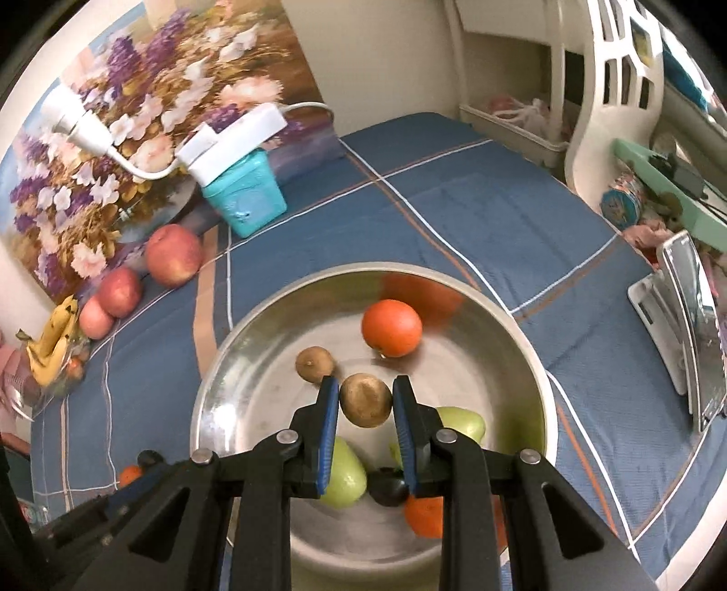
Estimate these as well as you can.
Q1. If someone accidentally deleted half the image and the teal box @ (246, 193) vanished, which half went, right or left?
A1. left

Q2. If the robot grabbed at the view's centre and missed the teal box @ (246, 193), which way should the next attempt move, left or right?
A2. left

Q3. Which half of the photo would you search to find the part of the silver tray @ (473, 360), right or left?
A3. right

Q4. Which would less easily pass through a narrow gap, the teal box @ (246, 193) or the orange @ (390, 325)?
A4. the teal box

